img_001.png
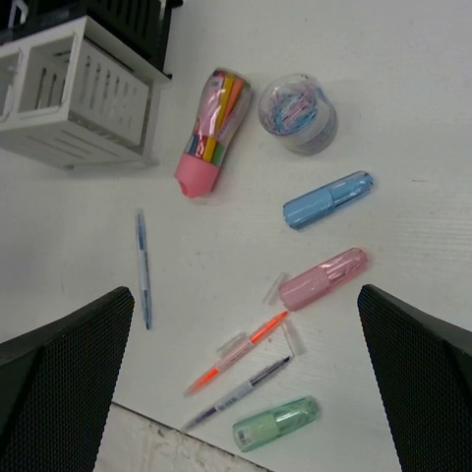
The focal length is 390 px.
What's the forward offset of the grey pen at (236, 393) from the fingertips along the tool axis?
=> Estimated 4 cm.
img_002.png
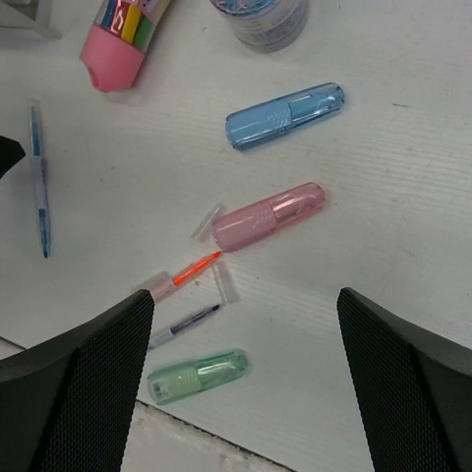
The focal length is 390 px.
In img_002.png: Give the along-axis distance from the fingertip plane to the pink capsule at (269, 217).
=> 11 cm ahead.
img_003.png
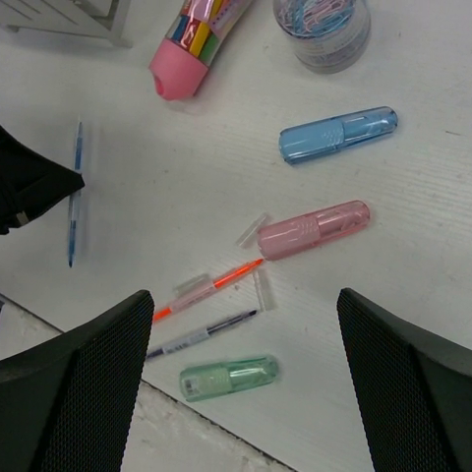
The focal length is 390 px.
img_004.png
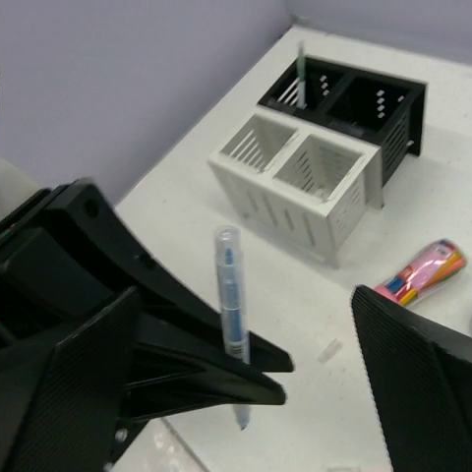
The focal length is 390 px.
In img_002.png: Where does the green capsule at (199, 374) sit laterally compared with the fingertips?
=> It's 4 cm to the left.
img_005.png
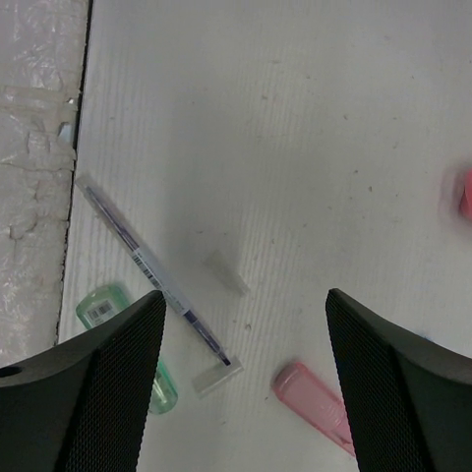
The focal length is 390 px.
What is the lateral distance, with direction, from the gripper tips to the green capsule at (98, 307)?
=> Roughly 8 cm to the left.
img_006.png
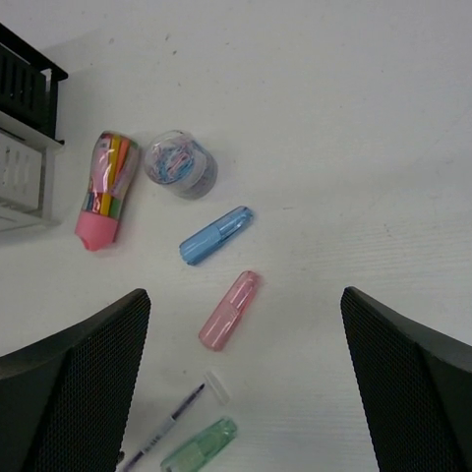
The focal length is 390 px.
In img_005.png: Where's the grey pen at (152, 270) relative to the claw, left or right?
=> For the grey pen at (152, 270), it's left.
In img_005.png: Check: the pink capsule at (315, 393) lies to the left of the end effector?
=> nope
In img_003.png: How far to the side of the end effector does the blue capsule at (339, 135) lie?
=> 7 cm to the right, approximately.
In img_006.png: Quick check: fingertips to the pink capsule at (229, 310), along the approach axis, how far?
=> About 11 cm.
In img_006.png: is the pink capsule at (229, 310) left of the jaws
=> yep
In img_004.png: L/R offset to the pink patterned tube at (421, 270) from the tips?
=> Probably 20 cm to the right.
